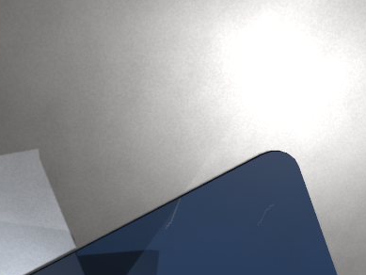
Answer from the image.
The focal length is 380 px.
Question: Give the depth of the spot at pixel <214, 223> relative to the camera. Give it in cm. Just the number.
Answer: 15.0

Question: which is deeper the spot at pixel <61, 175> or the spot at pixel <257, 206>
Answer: spot at pixel <257, 206>

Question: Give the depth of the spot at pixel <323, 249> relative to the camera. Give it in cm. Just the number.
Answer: 16.7

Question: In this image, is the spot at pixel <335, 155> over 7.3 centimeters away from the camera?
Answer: yes

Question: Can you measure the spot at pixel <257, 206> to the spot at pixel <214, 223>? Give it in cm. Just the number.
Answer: 1.8

